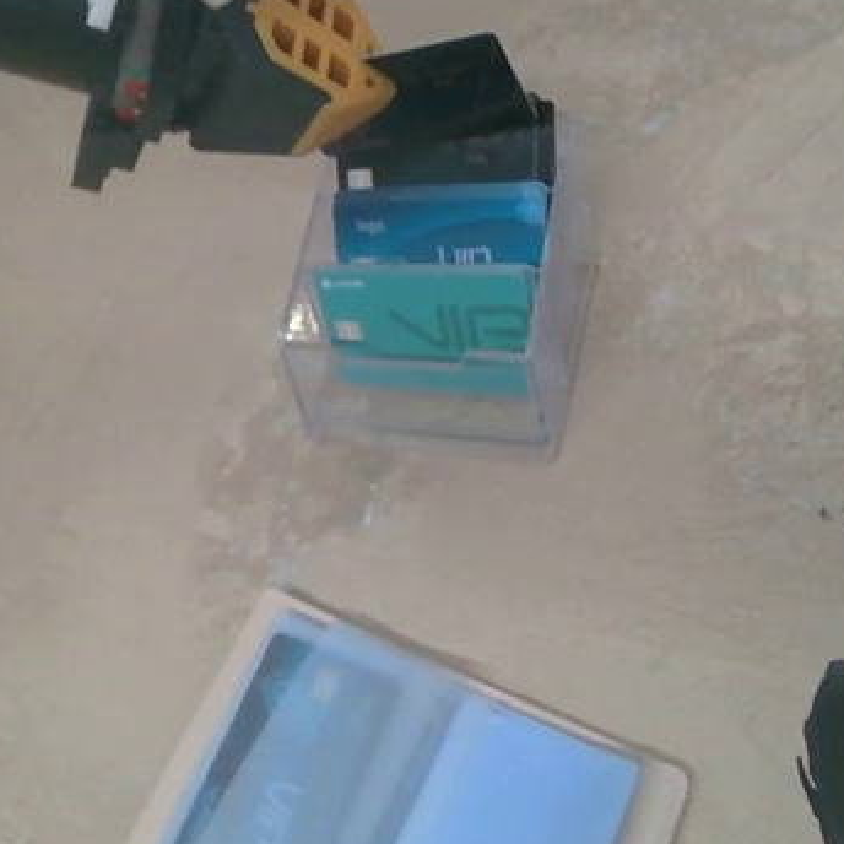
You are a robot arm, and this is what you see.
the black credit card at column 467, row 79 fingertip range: 30 cm
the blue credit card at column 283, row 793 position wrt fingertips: 2 cm left, then 20 cm down, then 15 cm forward
